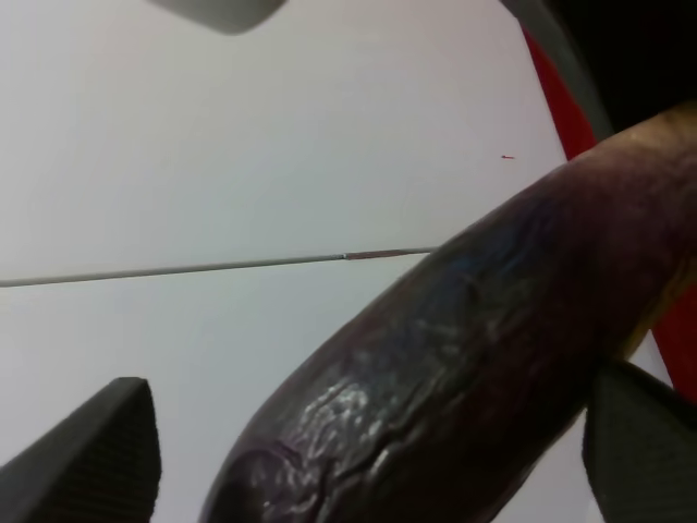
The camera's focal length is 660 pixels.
In terms of distance to the camera, which is greater: the eggplant at column 469, row 360 or the point at column 680, row 320?
Answer:
It's the point at column 680, row 320.
How far away from the viewer does the point at column 506, row 100 sit?
Answer:
Around 49.9cm.
Which is nearer in depth, the point at column 661, row 418 or the point at column 9, row 161?
Answer:
The point at column 661, row 418 is nearer.
Depth of the point at column 621, row 473 from the viewer?
Answer:
Somewhere near 10.7cm.
